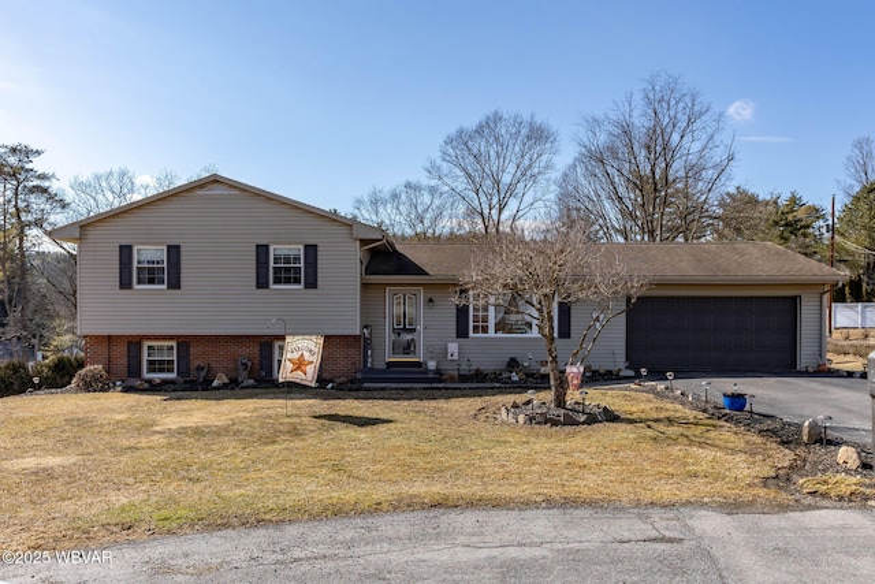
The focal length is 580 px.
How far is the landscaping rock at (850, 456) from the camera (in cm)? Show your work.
Edges: (836, 460), (862, 460)
Physical size ≈ 30.6 cm
Size in the image = 862 - 836 = 26 px
Depth = focal length · physical size / size in the image = 580 · 30.6 / 26 = 682.6 cm
